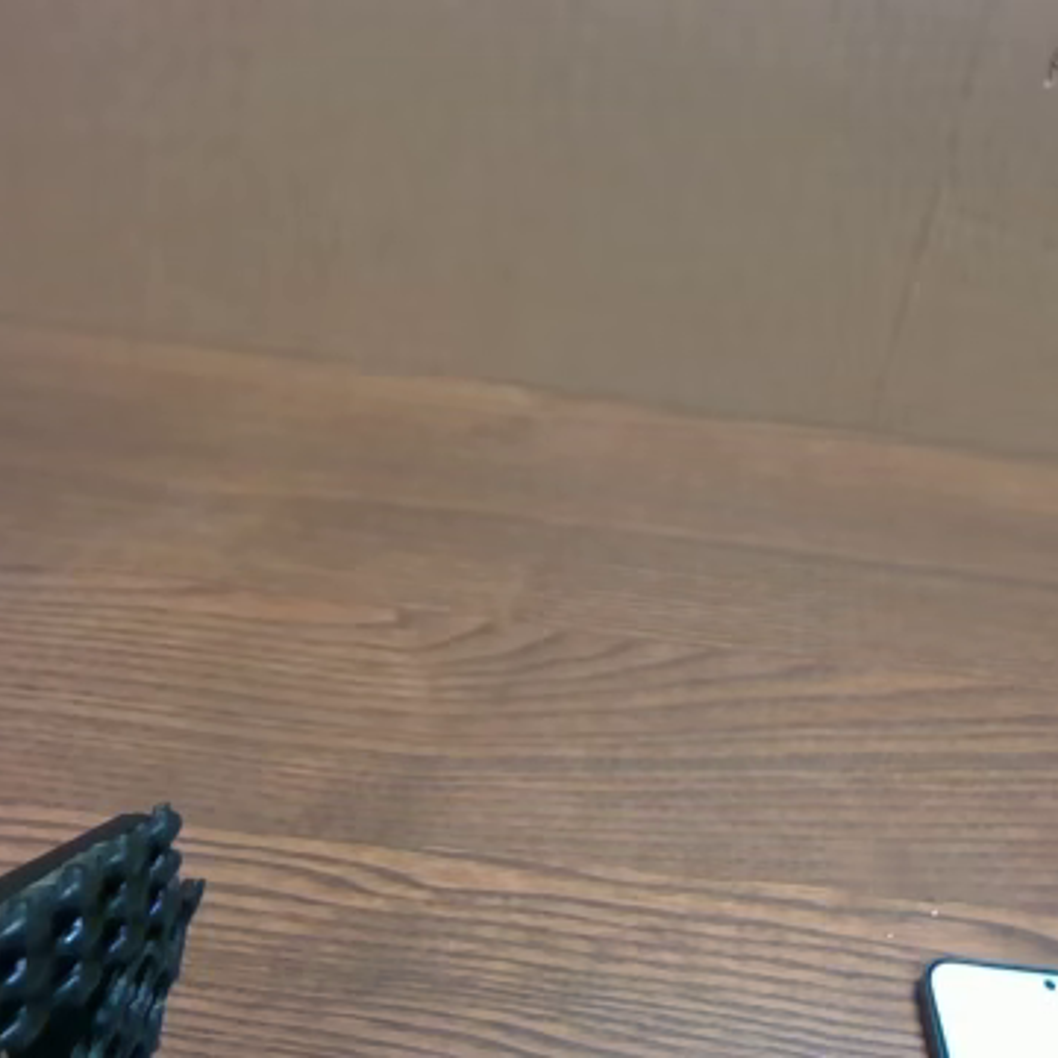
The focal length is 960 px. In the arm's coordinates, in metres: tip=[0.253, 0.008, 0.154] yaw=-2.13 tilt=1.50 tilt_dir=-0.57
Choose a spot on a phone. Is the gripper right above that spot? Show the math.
Phone: pixel (1006, 1012)
Going straight down, the gripper lands: below the image
Gap right in the image ≈ 0.131 m
Gap up in the image ≈ 0.101 m
Image right, in the arm's axes = (cos(yaw), sin(yaw)) = (cos(-2.13), sin(-2.13)) = (-0.531, -0.848)
Image up, in the arm's axes = (-sin(yaw), cos(yaw)) = (0.848, -0.531)
Move = gap right · image right + gap up · image up = 0.131 · (-0.531, -0.848) + 0.101 · (0.848, -0.531) = (0.016, -0.165) m
Target = tip + move = (0.253, 0.008) + (0.016, -0.165) = (0.269, -0.157) m
Distance to move = √(0.016² + (-0.165)²) = 0.166 m
Lined up (within 0.02 m)? 0.166 ≥ 0.02, so no
